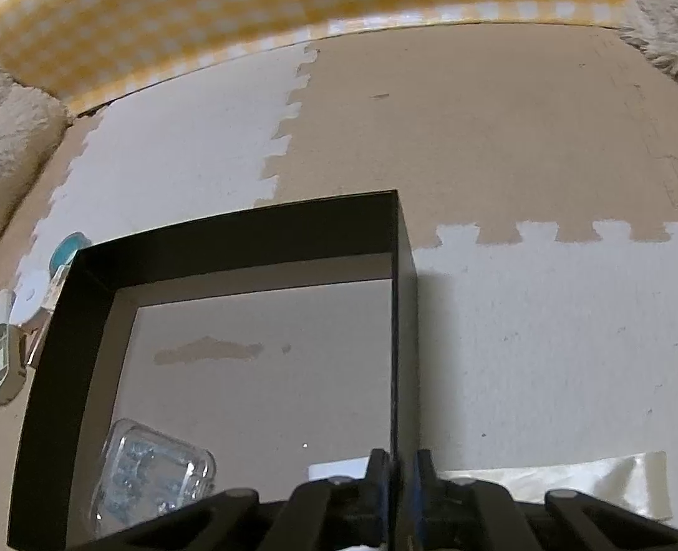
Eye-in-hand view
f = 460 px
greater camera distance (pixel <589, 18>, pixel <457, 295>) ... pixel <589, 18>
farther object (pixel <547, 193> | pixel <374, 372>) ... pixel <547, 193>
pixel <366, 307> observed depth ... 251 millimeters
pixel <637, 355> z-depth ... 197 millimeters
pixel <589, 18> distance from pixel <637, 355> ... 369 millimeters
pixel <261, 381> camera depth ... 245 millimeters
